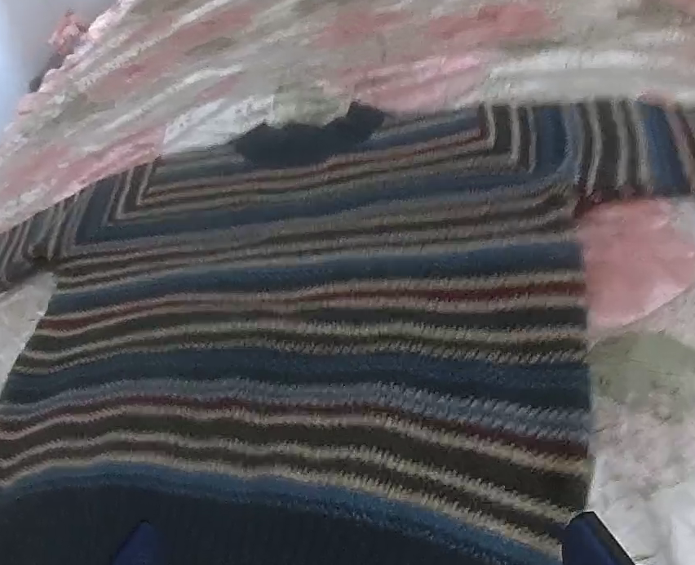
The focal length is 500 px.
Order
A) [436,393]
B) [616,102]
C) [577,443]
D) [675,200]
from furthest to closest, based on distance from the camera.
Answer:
[616,102] → [675,200] → [436,393] → [577,443]

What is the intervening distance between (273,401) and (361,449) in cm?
7.5

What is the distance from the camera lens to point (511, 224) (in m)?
0.380

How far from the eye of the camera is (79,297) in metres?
0.475

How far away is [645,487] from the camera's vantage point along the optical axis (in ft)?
0.737

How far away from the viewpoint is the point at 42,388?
394 millimetres

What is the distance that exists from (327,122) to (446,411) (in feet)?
1.399

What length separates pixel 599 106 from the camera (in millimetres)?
461

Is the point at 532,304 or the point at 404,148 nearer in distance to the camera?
the point at 532,304

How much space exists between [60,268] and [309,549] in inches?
17.31

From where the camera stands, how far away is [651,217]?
0.346 m

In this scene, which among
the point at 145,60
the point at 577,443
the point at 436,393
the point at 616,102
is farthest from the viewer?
the point at 145,60

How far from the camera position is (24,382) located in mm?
402

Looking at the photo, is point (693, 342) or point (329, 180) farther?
point (329, 180)

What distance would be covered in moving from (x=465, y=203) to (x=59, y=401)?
0.392 meters

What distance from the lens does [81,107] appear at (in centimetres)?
90.4

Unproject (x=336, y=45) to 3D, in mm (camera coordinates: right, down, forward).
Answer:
(-20, -395, 765)

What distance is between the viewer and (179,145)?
25.56 inches

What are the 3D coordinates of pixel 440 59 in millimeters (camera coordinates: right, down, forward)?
(124, -312, 635)

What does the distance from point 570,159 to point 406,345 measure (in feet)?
0.779

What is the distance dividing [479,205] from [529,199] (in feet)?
0.145

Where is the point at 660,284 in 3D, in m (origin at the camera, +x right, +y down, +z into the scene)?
(0.219, -0.007, 0.305)

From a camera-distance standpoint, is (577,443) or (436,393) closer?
(577,443)
